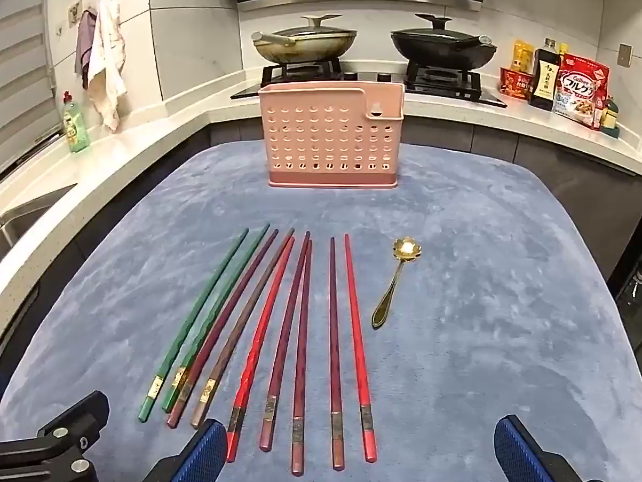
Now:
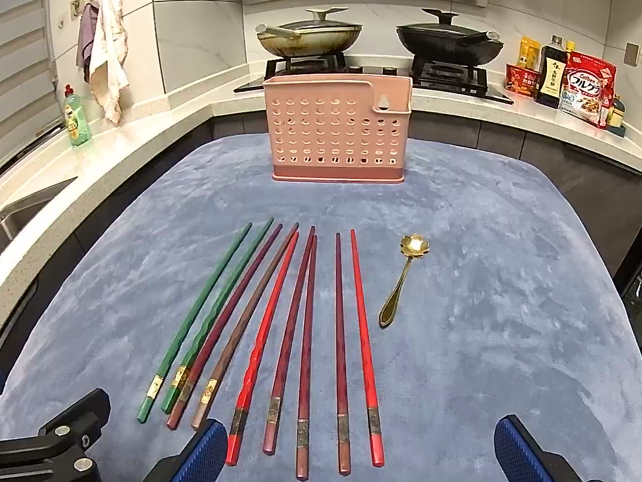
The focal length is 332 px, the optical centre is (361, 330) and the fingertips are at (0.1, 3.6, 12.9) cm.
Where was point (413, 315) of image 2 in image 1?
[405, 316]
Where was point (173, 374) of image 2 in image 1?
[173, 375]
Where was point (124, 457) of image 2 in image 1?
[125, 456]
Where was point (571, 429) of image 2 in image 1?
[561, 426]
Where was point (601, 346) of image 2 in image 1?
[591, 344]
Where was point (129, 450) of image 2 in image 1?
[130, 450]
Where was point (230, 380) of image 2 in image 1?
[228, 380]
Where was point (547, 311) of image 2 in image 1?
[537, 311]
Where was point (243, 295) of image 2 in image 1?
[240, 298]
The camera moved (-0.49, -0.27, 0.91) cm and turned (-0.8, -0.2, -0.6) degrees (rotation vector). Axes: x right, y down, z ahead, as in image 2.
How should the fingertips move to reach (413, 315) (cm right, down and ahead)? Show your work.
Match in image 1: (405, 316)
Lens distortion: small
Corrected for the turn = (405, 316) rotated by (0.8, 0.2, 0.6) degrees = (406, 312)
Parallax in x = 406 - 413 = -7 px, too small to triangulate
Estimated depth ≈ 27.2 cm
Right of the camera = (x - centre x) · depth / focal length = (413 - 361) · 27.2 / 332 = 4.3 cm
Down from the camera = (y - centre y) · depth / focal length = (315 - 330) · 27.2 / 332 = -1.2 cm
Offset = (right, down, depth) - fingertips = (4.3, -1.2, 27.2) - (0.1, 3.6, 12.9) = (4.2, -4.8, 14.3) cm
Between the fingers? no
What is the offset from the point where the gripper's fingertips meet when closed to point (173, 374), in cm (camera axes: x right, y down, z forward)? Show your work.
Match in image 1: (173, 375)
Lens distortion: too large to triangulate
Estimated depth ≈ 22.9 cm
Right of the camera ≈ -14.9 cm
Down from the camera ≈ 3.5 cm
Offset = (right, down, depth) - fingertips = (-14.9, 3.5, 22.9) - (0.1, 3.6, 12.9) = (-15.0, -0.1, 10.0) cm
Between the fingers? no
